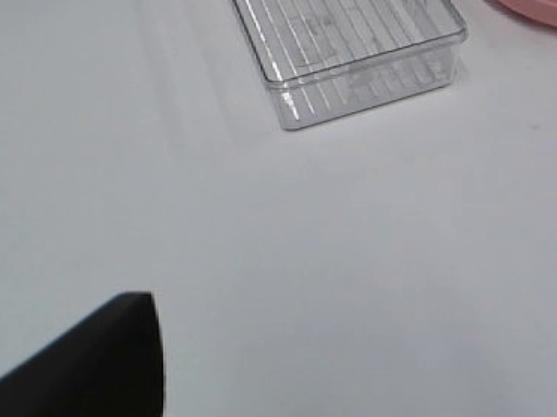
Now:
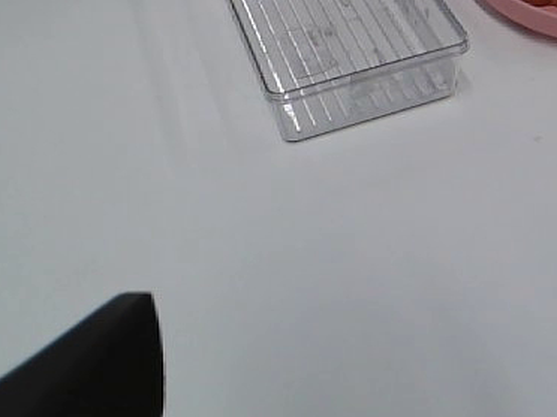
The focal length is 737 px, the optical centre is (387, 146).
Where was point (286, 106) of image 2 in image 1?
[285, 95]
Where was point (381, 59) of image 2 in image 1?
[379, 47]
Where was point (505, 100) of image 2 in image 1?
[504, 89]
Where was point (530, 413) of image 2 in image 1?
[528, 399]
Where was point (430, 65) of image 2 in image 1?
[429, 53]
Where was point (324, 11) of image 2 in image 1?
[322, 0]
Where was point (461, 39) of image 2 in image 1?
[460, 28]
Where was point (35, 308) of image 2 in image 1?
[36, 296]
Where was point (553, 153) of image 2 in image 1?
[551, 141]
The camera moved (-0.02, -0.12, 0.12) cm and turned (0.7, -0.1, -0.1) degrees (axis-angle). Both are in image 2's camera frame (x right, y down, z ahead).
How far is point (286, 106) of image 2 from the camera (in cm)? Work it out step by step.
In image 1: (285, 95)
Lens distortion: small
With the camera's turn undone = (285, 95) rotated by (-0.7, 0.1, 0.1) degrees = (286, 104)
Disparity in y = 104 - 106 = -2 px, too small to triangulate
Estimated depth ~ 45.2 cm
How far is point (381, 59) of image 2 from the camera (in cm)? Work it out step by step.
In image 1: (379, 47)
Lens distortion: small
With the camera's turn undone = (379, 47) rotated by (-0.7, 0.1, 0.1) degrees = (380, 56)
Disparity in y = 56 - 59 = -3 px, too small to triangulate
Estimated depth ~ 52.4 cm
